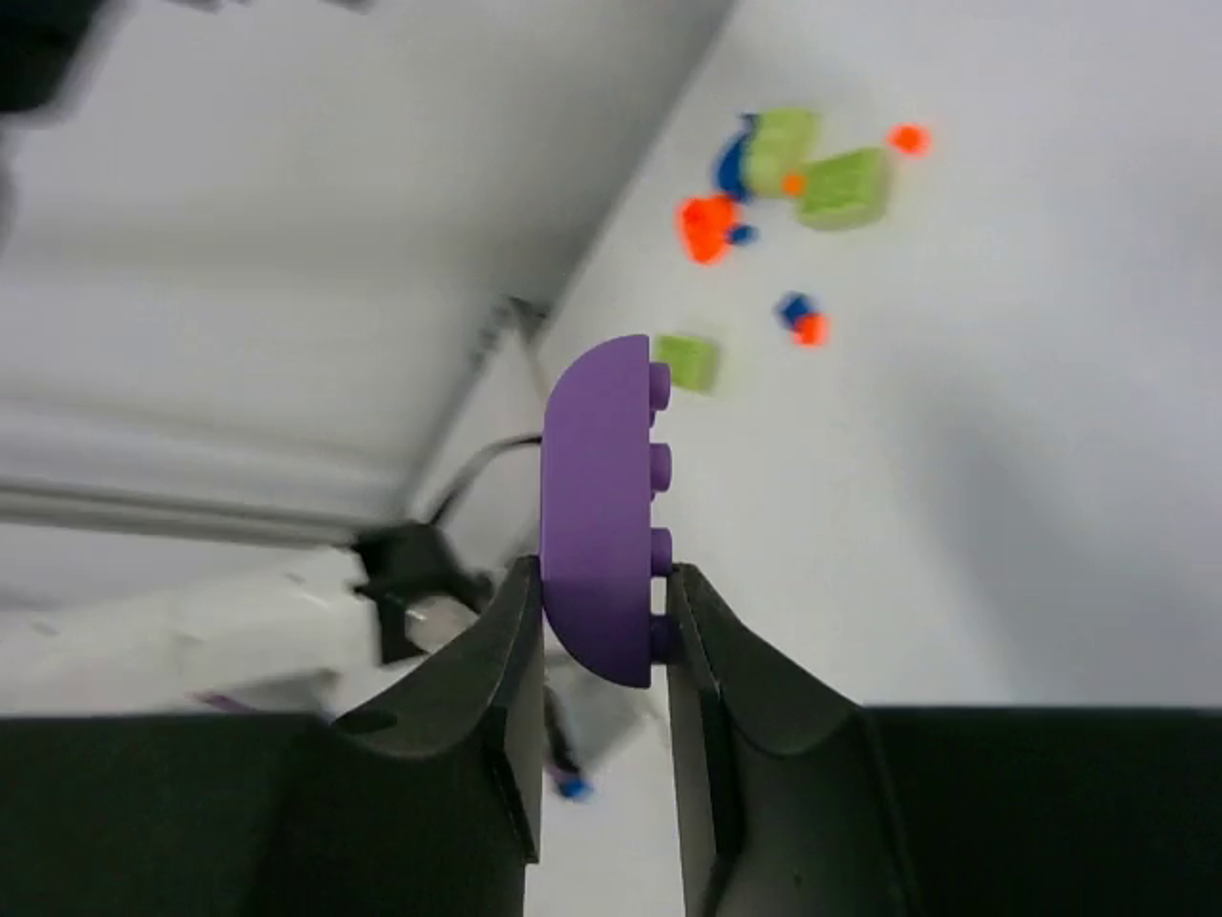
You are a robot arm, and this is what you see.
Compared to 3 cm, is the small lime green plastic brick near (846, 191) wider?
Yes.
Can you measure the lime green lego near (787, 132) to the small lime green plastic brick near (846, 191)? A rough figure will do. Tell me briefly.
About 7 cm.
